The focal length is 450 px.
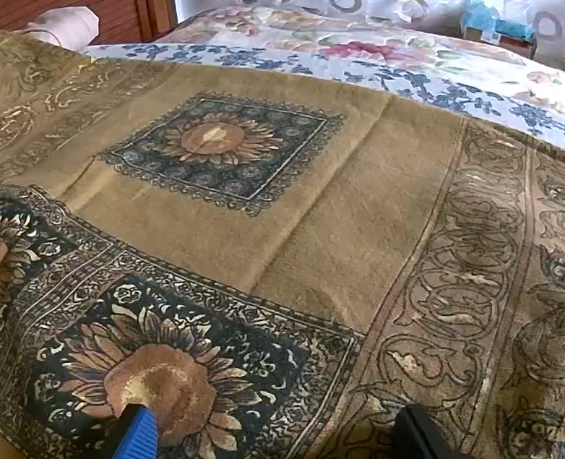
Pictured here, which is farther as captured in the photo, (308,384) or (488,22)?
(488,22)

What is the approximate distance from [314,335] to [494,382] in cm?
5.7

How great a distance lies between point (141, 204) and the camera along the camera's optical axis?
183mm

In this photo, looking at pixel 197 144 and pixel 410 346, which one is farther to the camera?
pixel 197 144

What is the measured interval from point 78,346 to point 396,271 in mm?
108

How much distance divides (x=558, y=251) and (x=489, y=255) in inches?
1.34

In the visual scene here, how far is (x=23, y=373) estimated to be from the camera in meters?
0.117

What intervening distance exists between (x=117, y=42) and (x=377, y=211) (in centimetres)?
127.5

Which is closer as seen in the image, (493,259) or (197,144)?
(493,259)

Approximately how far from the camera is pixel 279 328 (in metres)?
0.133

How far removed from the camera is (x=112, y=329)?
0.430ft

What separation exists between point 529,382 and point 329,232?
0.089 m

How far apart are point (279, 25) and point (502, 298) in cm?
140.0

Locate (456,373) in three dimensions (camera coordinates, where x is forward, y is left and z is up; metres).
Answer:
(0.122, -0.052, -0.041)

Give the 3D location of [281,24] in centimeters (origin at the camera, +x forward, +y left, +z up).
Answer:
(137.3, 0.2, 67.0)

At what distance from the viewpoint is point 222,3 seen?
2108 mm

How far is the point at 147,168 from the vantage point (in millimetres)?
207

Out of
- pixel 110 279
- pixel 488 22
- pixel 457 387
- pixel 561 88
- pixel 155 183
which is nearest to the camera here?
pixel 457 387

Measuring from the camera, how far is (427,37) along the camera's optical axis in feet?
4.360

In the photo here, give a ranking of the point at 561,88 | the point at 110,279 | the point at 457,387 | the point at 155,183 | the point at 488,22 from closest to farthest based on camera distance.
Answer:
the point at 457,387 → the point at 110,279 → the point at 155,183 → the point at 561,88 → the point at 488,22

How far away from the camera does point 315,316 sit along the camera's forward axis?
13.7 cm

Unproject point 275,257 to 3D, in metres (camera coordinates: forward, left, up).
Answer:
(0.158, 0.002, -0.010)

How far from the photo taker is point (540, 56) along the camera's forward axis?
1.693m
